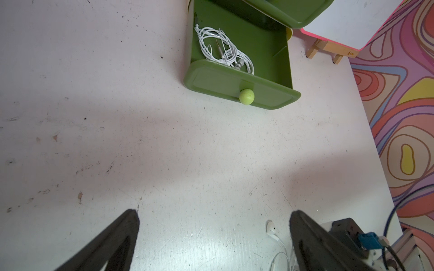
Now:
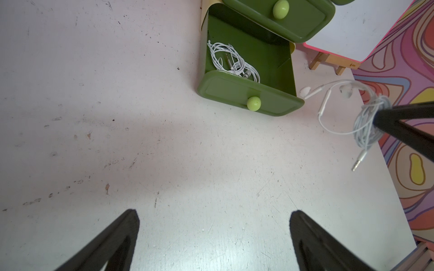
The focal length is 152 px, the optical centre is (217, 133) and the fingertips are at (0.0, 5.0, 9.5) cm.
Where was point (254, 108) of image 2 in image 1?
[247, 102]
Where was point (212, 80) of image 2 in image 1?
[199, 71]
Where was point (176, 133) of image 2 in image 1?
[160, 131]
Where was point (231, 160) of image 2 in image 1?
[222, 158]
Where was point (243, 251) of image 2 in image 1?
[234, 253]
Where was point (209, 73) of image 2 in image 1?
[196, 63]
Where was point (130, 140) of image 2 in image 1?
[106, 141]
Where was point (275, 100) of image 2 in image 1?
[269, 92]
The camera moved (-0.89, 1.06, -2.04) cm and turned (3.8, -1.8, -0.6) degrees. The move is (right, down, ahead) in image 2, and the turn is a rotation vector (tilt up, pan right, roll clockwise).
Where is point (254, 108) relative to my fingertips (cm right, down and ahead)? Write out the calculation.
Match in image 1: (247, 102)
Lens distortion: small
Corrected for the turn = (247, 102) rotated by (-3.8, 1.8, 0.6) degrees = (252, 113)
Disparity in y = 113 - 108 = 5 px, too small to triangulate
Depth ~ 26.0 cm
Right of the camera ~ 6.3 cm
Down from the camera ~ -3.9 cm
From the fingertips = (right, down, depth) - fingertips = (6.3, -3.9, 26.0) - (0.0, 5.0, 9.5) = (6.3, -8.9, 16.5) cm
Is that point where the fingertips would close? no
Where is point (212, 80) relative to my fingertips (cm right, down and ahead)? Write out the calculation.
Match in image 1: (199, 71)
Lens distortion: small
Corrected for the turn = (199, 71) rotated by (-3.8, 1.8, 0.6) degrees = (205, 82)
Disparity in x = 205 - 212 = -7 px, too small to triangulate
Depth ~ 21.7 cm
Right of the camera ~ -0.8 cm
Down from the camera ~ -7.1 cm
From the fingertips = (right, down, depth) - fingertips = (-0.8, -7.1, 21.7) - (0.0, 5.0, 9.5) = (-0.8, -12.1, 12.2) cm
Is that point where the fingertips would close? no
